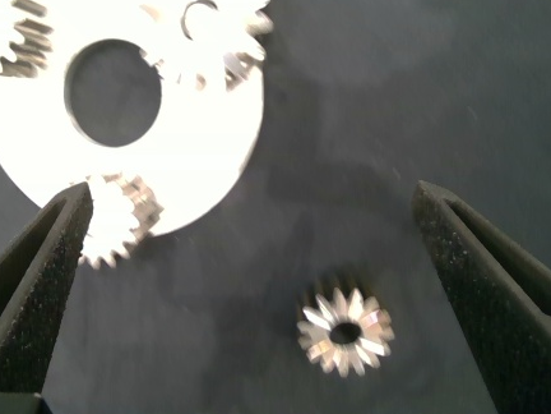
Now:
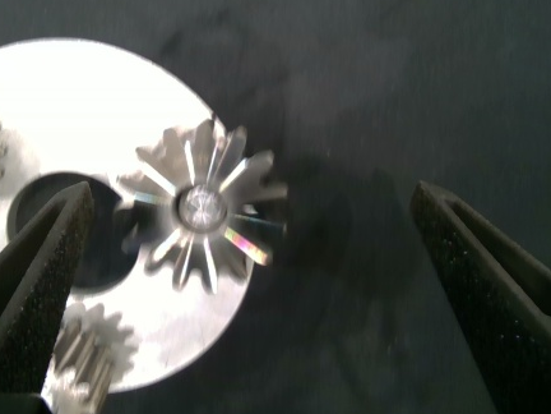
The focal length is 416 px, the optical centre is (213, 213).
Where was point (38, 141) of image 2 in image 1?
[76, 15]
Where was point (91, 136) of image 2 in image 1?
[115, 4]
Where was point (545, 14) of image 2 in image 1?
out of view
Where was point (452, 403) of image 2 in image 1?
hidden
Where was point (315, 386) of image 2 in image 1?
[333, 219]
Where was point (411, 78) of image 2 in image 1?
out of view
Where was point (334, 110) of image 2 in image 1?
out of view
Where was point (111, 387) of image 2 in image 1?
[153, 230]
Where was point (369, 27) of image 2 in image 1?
out of view
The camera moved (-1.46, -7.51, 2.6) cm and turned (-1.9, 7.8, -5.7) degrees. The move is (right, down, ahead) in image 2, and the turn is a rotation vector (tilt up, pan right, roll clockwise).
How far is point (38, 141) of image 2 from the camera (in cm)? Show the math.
In image 1: (76, 15)
Lens distortion: small
With the camera's turn undone = (76, 15) rotated by (1.9, -7.8, 5.7) degrees = (30, -30)
Parallax in y = -30 − 141 = -171 px
Pixels from centre = -30 − 213 = -243 px
Depth = (focal length × move down − pixels from centre × move ahead) ÷ parallax = (416 × (-7.51) − (-243) × 2.6) ÷ (-171) = (-3124.16 − (-631.8)) ÷ (-171) = -2492.36 ÷ (-171) = 14.6 cm
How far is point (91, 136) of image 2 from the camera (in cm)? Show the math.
In image 1: (115, 4)
Lens distortion: small
With the camera's turn undone = (115, 4) rotated by (1.9, -7.8, 5.7) degrees = (74, -35)
Parallax in y = -35 − 136 = -171 px
Pixels from centre = -35 − 213 = -248 px
Depth = (focal length × move down − pixels from centre × move ahead) ÷ parallax = (416 × (-7.51) − (-248) × 2.6) ÷ (-171) = (-3124.16 − (-644.8)) ÷ (-171) = -2479.36 ÷ (-171) = 14.5 cm
